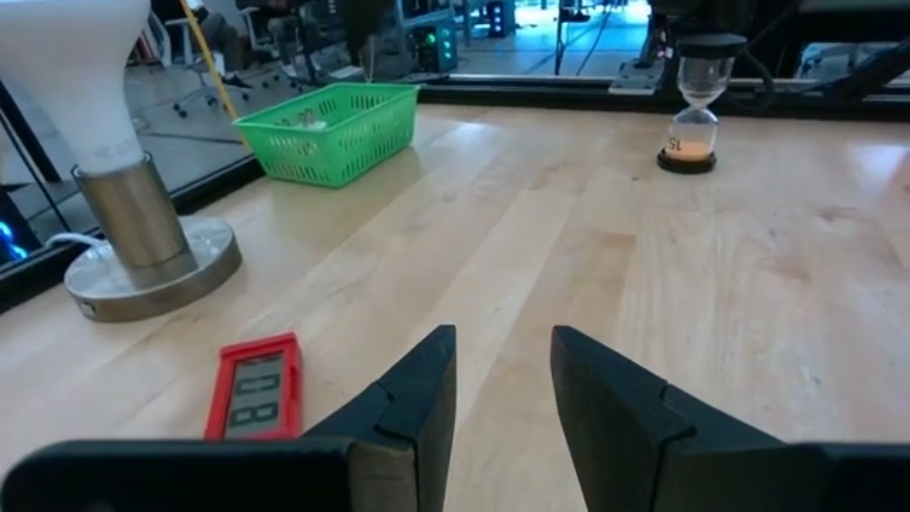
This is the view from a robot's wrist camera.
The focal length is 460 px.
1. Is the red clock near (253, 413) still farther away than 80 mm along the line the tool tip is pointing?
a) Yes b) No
b
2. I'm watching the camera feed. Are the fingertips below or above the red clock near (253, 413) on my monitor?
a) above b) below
a
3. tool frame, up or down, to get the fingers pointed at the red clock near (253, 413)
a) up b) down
b
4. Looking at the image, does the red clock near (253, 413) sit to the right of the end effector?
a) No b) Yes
a
